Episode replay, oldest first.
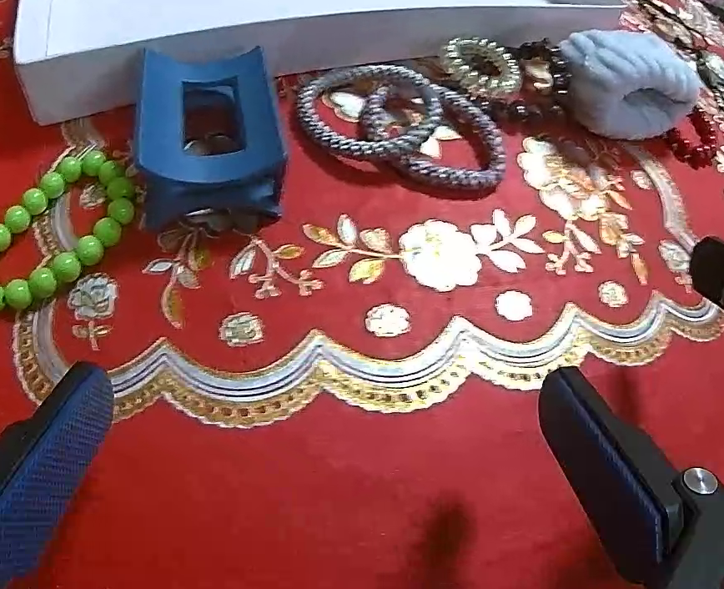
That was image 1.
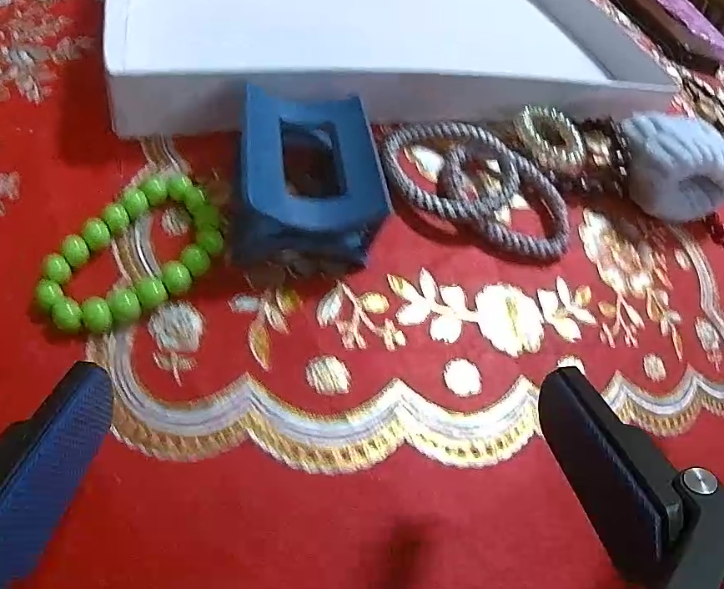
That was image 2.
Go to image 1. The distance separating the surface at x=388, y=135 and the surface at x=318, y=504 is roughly 13.5 cm.
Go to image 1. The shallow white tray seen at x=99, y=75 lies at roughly 16.6 cm from the camera.
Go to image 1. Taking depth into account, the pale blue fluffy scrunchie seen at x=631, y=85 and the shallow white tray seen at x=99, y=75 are 22.6 cm apart.
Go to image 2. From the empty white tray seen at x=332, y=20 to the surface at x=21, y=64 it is 17.6 cm.
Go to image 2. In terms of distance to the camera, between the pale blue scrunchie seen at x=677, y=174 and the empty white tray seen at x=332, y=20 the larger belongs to the empty white tray.
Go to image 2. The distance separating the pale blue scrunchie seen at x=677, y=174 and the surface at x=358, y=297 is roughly 16.7 cm.
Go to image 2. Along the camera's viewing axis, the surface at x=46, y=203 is 16.1 cm out.
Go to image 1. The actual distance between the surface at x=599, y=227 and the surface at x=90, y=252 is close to 19.2 cm.
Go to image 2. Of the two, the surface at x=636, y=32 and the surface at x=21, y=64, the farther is the surface at x=636, y=32.
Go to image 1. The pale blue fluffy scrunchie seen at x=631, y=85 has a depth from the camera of 19.4 cm.
